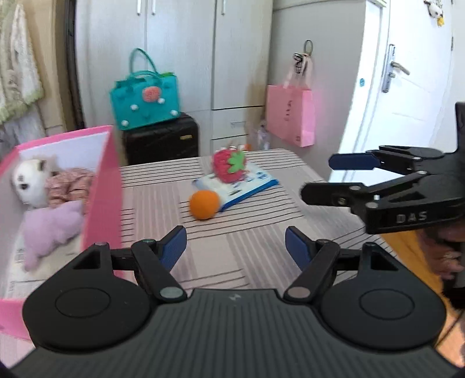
To line the orange soft ball up horizontally with the lilac plush @ (52, 227) in the image, which way should it not slide, left or right?
Answer:
Right
If sunlight bounced off a mirror at the lilac plush @ (52, 227) and landed on the orange soft ball, which way in the frame would the reflected light travel, left or right?
Answer:
Right
Suppose the picture is rotated 270 degrees clockwise. Is the pink floral cloth @ (70, 183) then in the bottom or top half?
Answer:
Bottom
